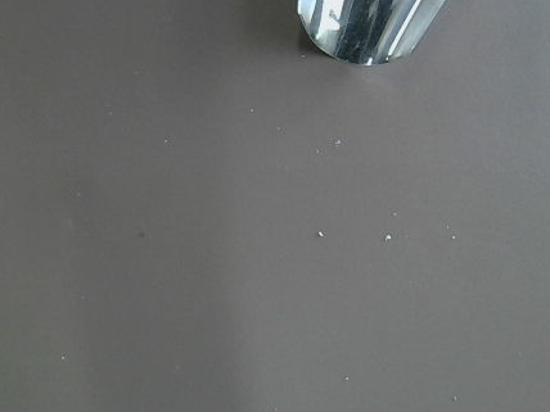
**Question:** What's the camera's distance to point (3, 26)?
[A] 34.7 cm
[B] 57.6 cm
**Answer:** [A] 34.7 cm

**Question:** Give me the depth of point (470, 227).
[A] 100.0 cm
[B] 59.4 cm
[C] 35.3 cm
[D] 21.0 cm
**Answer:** [C] 35.3 cm

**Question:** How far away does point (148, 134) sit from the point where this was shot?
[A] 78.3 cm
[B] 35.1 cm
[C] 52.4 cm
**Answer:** [B] 35.1 cm

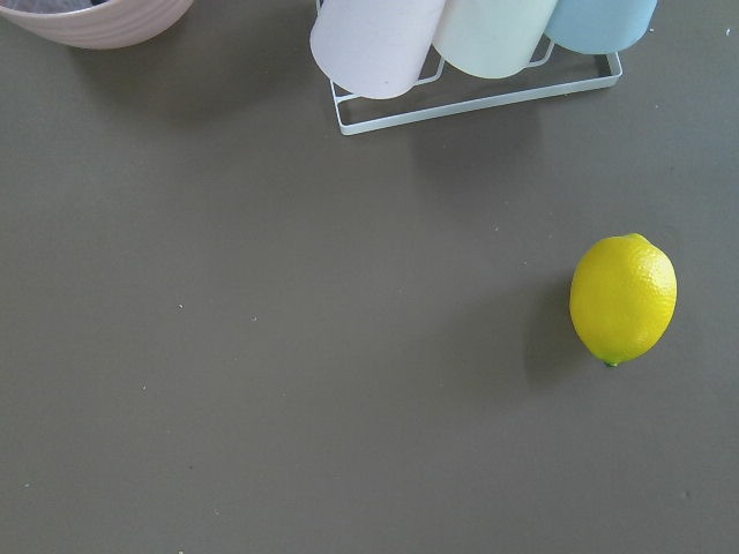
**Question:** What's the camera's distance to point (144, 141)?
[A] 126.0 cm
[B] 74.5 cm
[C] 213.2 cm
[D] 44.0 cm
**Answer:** [D] 44.0 cm

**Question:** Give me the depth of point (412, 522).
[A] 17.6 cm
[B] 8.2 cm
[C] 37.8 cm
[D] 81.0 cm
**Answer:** [C] 37.8 cm

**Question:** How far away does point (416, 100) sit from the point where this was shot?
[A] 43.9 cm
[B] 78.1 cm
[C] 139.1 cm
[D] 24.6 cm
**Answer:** [A] 43.9 cm

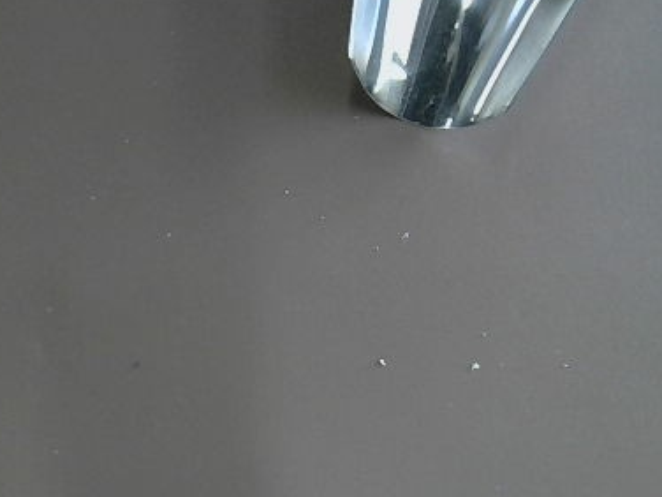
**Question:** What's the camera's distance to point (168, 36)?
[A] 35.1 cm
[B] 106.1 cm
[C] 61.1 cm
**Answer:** [A] 35.1 cm

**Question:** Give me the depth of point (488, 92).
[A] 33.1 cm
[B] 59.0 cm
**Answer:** [A] 33.1 cm

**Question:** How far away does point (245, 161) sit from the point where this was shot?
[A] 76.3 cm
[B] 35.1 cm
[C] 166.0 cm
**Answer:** [B] 35.1 cm

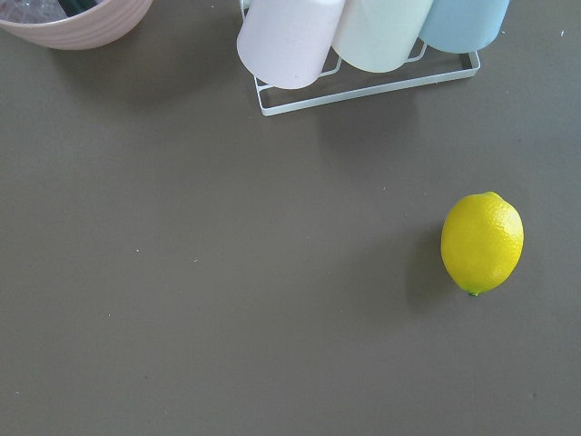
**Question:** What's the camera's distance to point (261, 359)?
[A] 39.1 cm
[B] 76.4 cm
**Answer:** [A] 39.1 cm

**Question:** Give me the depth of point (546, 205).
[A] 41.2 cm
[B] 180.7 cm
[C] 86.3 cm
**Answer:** [A] 41.2 cm

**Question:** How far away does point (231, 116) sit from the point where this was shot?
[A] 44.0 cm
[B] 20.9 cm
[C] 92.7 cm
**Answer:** [A] 44.0 cm

